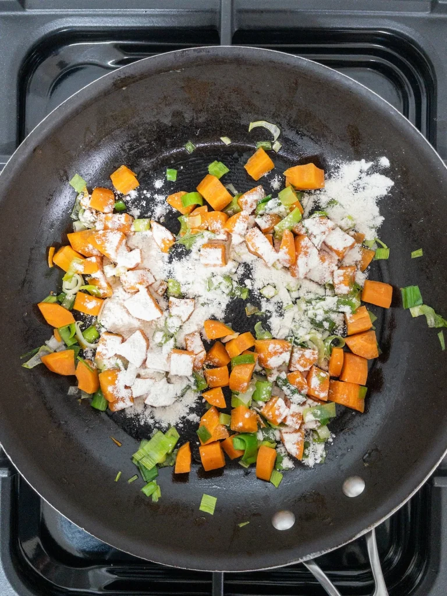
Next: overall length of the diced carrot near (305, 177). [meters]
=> 0.023
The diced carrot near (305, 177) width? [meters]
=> 0.015
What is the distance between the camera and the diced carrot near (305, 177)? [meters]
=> 0.323
